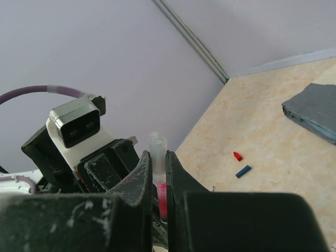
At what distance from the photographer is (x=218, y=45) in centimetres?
86.4

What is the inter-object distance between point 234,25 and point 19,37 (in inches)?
28.89

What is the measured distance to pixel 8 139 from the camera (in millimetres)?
685

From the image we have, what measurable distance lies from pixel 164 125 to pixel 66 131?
707mm

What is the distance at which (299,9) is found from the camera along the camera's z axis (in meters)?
0.55

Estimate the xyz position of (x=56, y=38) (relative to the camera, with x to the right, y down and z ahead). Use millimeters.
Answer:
(-391, -312, 713)

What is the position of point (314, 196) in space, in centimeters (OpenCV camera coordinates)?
(26.1, 12.3, 36.2)

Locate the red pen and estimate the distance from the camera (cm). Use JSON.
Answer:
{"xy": [162, 197], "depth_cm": 16.1}

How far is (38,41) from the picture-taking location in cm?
69.3

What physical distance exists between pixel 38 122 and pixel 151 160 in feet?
2.40

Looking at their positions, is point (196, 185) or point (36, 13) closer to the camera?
point (196, 185)

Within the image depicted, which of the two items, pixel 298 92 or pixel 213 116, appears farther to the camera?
pixel 213 116

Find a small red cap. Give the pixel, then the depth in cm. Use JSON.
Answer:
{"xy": [238, 156], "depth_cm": 55.3}

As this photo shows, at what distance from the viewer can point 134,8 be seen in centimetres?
80.9

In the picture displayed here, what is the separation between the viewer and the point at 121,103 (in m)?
0.82

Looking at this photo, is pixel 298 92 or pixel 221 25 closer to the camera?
pixel 298 92

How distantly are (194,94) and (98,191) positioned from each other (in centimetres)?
79.2

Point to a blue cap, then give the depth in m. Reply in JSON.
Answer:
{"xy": [243, 171], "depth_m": 0.508}

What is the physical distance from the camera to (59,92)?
0.22 meters

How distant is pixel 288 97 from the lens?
22.66 inches
